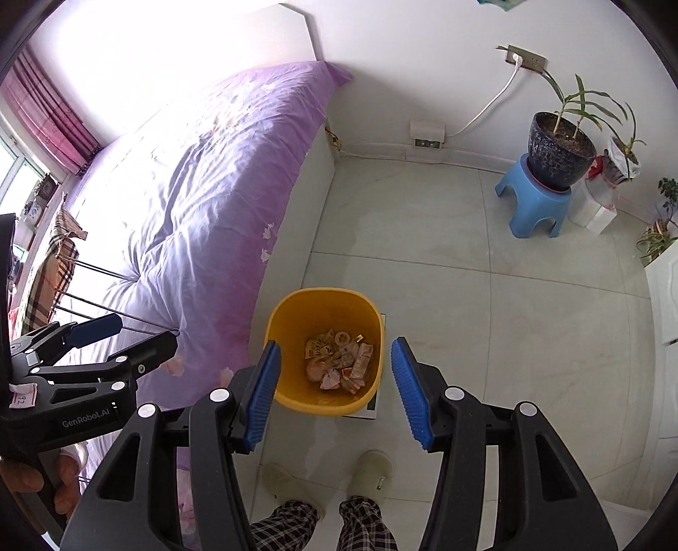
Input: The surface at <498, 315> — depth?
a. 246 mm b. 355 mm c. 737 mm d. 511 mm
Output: c
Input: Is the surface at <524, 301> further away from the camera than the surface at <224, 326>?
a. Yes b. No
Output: a
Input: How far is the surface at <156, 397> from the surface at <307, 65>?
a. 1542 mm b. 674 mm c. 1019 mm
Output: c
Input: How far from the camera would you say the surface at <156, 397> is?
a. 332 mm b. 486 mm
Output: a
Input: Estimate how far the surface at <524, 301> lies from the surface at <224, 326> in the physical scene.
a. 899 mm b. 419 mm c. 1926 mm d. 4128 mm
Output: a
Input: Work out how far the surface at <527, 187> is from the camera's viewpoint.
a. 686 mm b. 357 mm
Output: a
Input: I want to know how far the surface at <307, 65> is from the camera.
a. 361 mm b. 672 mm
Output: b
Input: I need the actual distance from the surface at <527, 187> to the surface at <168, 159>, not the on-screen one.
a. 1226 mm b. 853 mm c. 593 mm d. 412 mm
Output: a
